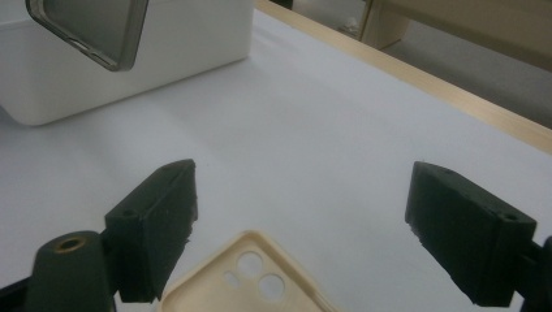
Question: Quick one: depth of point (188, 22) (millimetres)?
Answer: 290 mm from the camera.

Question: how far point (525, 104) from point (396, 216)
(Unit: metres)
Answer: About 1.957 m.

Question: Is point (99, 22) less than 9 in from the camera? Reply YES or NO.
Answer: YES.

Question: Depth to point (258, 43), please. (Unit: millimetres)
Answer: It's roughly 410 mm from the lens.

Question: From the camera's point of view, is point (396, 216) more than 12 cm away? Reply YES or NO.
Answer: YES.

